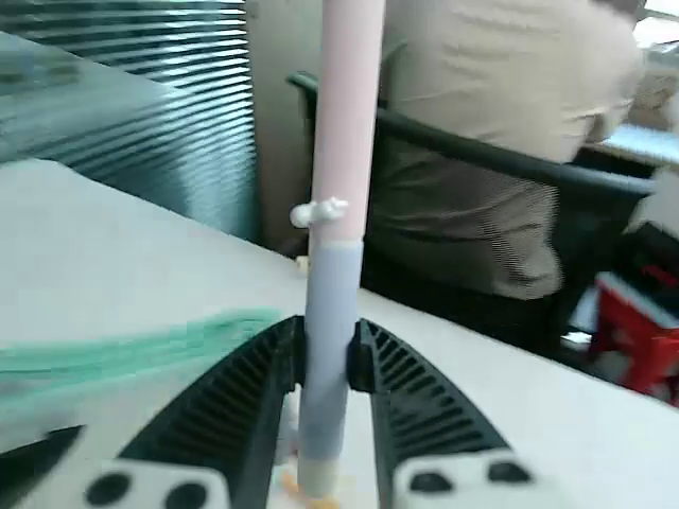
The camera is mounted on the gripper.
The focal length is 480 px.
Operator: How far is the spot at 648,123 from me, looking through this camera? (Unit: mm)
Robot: 1508 mm.
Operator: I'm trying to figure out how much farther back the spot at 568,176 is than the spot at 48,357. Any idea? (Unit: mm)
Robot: 111 mm.
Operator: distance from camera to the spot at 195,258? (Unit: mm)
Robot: 618 mm.
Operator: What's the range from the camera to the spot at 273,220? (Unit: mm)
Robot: 1392 mm.
